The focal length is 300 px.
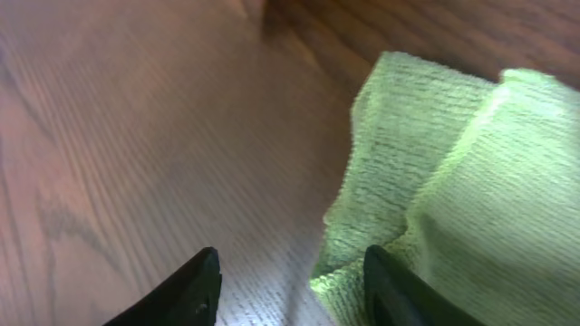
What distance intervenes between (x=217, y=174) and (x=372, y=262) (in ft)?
0.383

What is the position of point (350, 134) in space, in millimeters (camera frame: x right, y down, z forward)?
(33, -15, 157)

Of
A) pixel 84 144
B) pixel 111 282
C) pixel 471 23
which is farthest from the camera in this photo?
pixel 84 144

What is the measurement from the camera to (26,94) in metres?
0.288

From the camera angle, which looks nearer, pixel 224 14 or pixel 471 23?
pixel 471 23

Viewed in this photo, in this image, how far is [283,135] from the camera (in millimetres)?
172

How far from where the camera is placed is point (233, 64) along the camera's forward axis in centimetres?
19.9

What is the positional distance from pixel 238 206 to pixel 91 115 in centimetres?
16.5

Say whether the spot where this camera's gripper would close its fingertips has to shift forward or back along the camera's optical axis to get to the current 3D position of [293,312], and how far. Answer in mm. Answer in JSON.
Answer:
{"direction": "forward", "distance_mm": 50}

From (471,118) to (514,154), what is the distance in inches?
0.79

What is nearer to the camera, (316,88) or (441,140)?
(441,140)

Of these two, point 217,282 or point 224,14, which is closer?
point 217,282

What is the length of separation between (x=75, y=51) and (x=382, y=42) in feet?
0.917

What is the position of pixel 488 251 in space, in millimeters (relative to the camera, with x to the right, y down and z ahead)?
(76, 34, 109)

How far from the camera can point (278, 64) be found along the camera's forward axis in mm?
185

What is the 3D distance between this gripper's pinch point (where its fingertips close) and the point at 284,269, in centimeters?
6.1

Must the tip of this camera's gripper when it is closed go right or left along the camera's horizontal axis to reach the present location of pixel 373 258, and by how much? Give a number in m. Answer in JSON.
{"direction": "right", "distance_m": 0.025}

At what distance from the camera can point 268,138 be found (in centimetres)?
17.5

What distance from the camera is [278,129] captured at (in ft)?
0.570

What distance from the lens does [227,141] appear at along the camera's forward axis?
186 millimetres

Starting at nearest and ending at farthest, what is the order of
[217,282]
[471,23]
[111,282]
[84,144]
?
[217,282] → [471,23] → [111,282] → [84,144]

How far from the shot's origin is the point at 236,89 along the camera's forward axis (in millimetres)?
193

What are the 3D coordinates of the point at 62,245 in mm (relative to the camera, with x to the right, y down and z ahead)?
(-168, 63, 218)

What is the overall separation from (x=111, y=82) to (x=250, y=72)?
134 millimetres

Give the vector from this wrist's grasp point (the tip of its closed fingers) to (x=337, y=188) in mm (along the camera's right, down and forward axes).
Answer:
(26, -21, 57)

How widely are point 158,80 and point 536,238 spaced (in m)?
0.240

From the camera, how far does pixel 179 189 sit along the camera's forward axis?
0.623 ft
